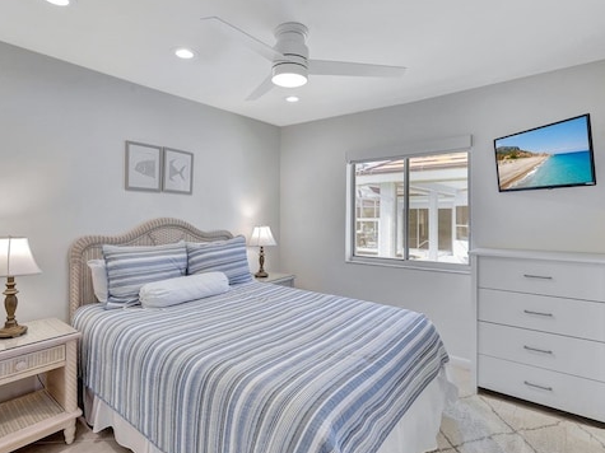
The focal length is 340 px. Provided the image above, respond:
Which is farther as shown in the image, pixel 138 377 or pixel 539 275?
pixel 539 275

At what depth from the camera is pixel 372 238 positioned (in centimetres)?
396

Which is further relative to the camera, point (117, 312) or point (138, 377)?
point (117, 312)

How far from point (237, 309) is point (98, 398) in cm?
99

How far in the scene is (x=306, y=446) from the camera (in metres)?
1.13

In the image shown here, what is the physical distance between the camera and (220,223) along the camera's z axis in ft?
12.1

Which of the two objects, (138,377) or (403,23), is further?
(403,23)

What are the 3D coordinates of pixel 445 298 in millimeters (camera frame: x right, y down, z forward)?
(1344, 684, 3326)

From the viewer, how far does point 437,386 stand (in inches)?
86.0

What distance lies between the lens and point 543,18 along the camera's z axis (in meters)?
2.06

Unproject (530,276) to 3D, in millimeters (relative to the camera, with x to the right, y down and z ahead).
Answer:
(1622, 360, 2543)

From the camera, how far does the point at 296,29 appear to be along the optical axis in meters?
2.00

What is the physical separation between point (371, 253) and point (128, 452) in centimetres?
289

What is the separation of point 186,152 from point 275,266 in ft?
6.16

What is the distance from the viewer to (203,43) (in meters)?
2.22

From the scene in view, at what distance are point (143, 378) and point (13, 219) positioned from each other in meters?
1.50

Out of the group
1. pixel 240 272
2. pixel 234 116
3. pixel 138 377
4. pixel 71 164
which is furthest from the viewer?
pixel 234 116

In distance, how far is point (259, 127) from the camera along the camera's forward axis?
163 inches

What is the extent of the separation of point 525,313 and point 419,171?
1.62 m

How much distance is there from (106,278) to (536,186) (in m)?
3.37

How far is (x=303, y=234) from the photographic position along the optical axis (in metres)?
4.28

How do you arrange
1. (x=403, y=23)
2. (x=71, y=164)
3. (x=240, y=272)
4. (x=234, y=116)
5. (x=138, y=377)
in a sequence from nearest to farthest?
(x=138, y=377) < (x=403, y=23) < (x=71, y=164) < (x=240, y=272) < (x=234, y=116)

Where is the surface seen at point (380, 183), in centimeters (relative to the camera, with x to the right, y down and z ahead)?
(86, -48, 387)
